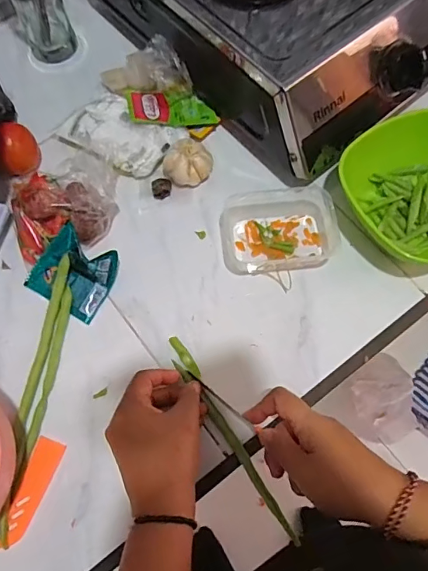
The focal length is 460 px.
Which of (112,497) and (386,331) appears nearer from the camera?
(112,497)

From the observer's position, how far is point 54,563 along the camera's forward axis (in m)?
0.369

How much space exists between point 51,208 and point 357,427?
75.2cm

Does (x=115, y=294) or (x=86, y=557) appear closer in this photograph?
(x=86, y=557)

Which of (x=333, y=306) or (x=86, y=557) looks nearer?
(x=86, y=557)

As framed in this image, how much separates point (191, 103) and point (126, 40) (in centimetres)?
13.6

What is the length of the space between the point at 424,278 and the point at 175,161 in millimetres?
275

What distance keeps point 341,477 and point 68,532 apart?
0.751ft

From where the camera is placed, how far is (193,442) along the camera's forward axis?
0.351 meters

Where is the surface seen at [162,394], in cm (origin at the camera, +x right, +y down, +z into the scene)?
(-4.6, 9.6, 40.2)

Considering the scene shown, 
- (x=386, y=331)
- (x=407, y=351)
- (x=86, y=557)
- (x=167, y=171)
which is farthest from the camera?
(x=407, y=351)

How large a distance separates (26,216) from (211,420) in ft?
0.880

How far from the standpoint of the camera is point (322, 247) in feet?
1.544

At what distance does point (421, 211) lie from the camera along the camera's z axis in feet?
1.529

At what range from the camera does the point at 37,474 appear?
1.293 ft

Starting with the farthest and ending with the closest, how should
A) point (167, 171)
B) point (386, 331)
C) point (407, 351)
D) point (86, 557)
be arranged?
point (407, 351), point (167, 171), point (386, 331), point (86, 557)

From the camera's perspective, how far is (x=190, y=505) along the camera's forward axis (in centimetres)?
33.0

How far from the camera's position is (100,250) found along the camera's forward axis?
481 mm

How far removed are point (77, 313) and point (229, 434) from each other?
186mm

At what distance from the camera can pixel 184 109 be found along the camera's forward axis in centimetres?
52.4

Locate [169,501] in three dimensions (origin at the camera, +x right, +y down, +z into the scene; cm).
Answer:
(-3.2, 15.5, 32.5)

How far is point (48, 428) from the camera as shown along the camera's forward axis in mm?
408

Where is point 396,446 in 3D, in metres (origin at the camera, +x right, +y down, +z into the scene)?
(0.452, 0.399, 1.125)
